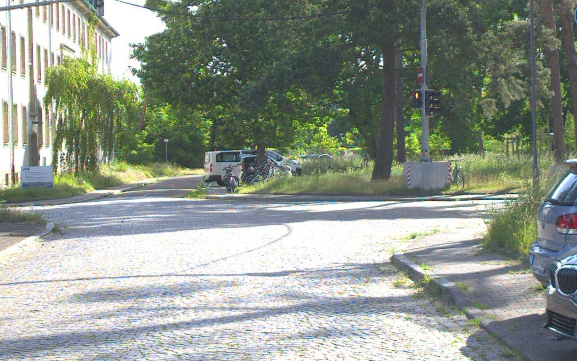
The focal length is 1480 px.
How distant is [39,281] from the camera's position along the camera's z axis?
18469 mm

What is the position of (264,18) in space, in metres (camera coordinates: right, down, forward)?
(-1.09, -7.23, 66.68)

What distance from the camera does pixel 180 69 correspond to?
227 feet

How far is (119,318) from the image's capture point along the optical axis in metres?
13.8

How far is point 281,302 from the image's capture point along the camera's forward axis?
15159 millimetres

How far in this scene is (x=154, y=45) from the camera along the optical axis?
69046 millimetres

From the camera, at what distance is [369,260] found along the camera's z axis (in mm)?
21184

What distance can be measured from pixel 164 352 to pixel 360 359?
1515mm

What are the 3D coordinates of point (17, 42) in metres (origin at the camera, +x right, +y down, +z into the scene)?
(-12.64, -6.40, 69.12)

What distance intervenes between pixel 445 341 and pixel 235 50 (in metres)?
55.1

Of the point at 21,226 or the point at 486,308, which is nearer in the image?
the point at 486,308

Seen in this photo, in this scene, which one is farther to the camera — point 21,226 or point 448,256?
point 21,226

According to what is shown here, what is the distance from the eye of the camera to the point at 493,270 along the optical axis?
17.5 m

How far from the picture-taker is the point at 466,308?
14.7 m

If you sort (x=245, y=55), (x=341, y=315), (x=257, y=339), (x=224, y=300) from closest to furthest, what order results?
(x=257, y=339) → (x=341, y=315) → (x=224, y=300) → (x=245, y=55)

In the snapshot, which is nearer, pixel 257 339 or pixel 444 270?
pixel 257 339

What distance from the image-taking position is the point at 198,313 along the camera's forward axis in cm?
1401

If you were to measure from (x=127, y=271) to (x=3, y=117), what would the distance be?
46.4m

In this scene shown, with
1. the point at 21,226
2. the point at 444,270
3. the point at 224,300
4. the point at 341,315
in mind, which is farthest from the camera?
the point at 21,226

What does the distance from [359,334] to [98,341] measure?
7.06ft

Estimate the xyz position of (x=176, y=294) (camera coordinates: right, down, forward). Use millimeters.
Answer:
(-1202, 1227, 15989)

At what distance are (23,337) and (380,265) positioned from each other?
8.68 meters

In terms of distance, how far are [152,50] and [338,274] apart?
51429 mm
